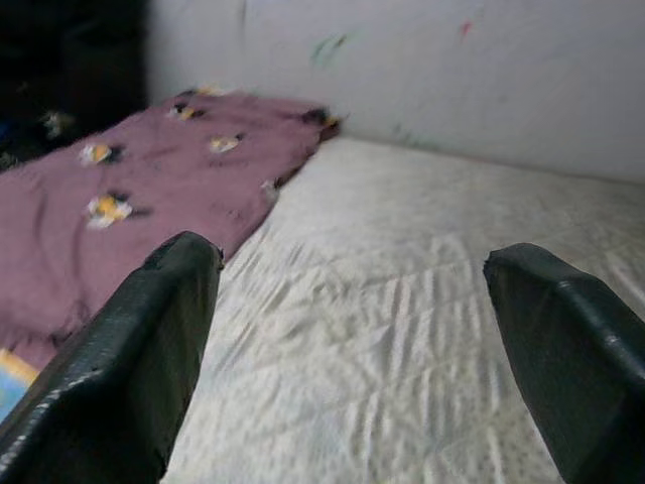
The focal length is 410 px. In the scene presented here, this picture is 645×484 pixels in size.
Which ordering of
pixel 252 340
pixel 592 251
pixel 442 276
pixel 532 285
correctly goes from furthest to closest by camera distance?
pixel 592 251, pixel 442 276, pixel 252 340, pixel 532 285

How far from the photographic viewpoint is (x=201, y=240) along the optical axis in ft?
0.312

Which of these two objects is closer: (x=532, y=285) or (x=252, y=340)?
(x=532, y=285)

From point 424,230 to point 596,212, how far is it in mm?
540

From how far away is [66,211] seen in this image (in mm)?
826

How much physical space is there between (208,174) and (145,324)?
999mm

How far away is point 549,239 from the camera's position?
958 millimetres

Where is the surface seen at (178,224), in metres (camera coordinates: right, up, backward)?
(-0.279, 0.025, -0.814)

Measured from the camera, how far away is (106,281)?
64.2 cm

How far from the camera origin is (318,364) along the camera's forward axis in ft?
1.878

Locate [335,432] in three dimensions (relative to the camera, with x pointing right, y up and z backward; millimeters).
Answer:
(16, -229, -487)

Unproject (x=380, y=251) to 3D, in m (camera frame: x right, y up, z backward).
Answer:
(0.119, -0.029, -0.836)

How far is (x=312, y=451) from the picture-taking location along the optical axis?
18.29 inches

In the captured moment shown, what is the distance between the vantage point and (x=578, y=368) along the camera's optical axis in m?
0.068

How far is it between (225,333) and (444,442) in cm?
32.5

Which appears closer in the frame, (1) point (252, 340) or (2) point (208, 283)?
(2) point (208, 283)

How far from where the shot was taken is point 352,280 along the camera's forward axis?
2.440 feet

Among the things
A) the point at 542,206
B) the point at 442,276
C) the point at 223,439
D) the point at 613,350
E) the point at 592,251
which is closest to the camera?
the point at 613,350

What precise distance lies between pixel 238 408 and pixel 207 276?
1.518 feet

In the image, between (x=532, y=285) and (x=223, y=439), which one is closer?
(x=532, y=285)

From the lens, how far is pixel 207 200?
906mm

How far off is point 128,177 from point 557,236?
40.04 inches

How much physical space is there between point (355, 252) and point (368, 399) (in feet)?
1.124
